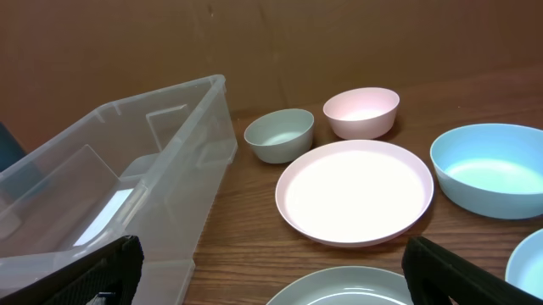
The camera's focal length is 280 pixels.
<question>Pixel (198, 24) is how far from pixel (497, 36), in cm? Use a full sentence.</question>
<answer>The distance separating pixel (497, 36) and pixel (198, 24) is roughly 56.3 centimetres.</answer>
<question>Is pixel (198, 24) at less than 80 centimetres from the camera?</question>
<answer>yes</answer>
<question>Out of pixel (298, 240) and pixel (347, 73), which is closer in? Use a full sentence.</question>
<answer>Between pixel (298, 240) and pixel (347, 73), the one closer to the camera is pixel (298, 240).</answer>
<question>Tell me the distance between the camera and pixel (497, 36). (in cm) Use a full sentence.</question>
<answer>Pixel (497, 36) sits 49.1 centimetres from the camera.</answer>
